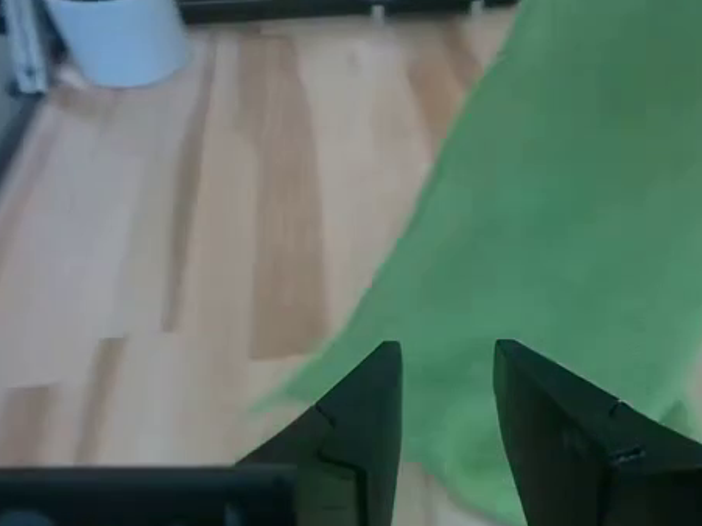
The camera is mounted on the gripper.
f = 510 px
### What's the depth to the surface at (77,399) in cm? Tell me briefly.
About 28.9 cm.

### Tell me the distance from the viewpoint to the surface at (374,254). Give it in cm. Tell me briefly.
Maybe 34.0 cm.

### How far back from the lens is the surface at (210,341) in cm? Tell me briefly.
30.6 cm, roughly.

### From this vantage point, how far off is the surface at (445,63) in cm? Tell me briefly.
Looks like 48.4 cm.

### Let me know the depth of the surface at (192,438). Give it in cm. Tell me briefly.
The camera is 27.1 cm from the surface at (192,438).

### How far back from the lens is the surface at (402,154) in cm? Tell me briefly.
The surface at (402,154) sits about 40.2 cm away.

### In this image, is the surface at (291,209) over 80 cm away from the camera? Reply YES or NO.
NO.

